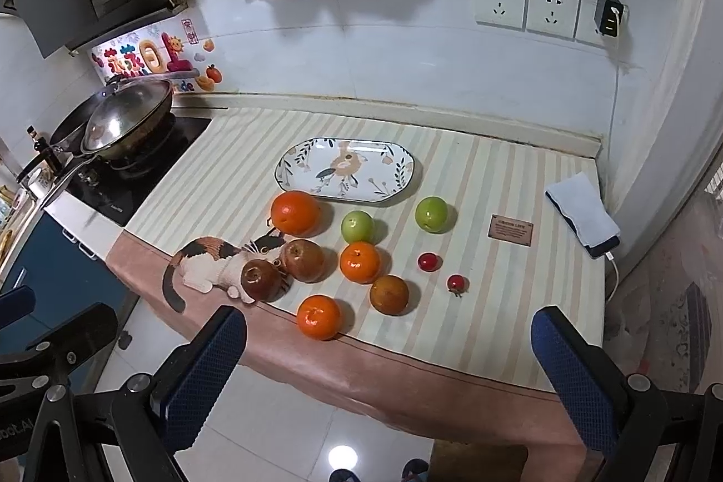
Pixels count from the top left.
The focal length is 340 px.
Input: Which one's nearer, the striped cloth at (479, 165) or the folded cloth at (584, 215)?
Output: The closer one is the folded cloth.
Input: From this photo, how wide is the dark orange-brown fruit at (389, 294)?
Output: Close to 5.5 centimeters.
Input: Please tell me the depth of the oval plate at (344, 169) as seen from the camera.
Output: It's about 67.1 centimeters away.
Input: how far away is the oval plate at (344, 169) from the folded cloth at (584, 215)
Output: Around 46.1 centimeters, point to point.
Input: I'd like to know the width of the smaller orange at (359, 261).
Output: The smaller orange at (359, 261): about 6.5 centimeters.
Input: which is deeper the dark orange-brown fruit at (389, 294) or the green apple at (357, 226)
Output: The green apple sits farther back.
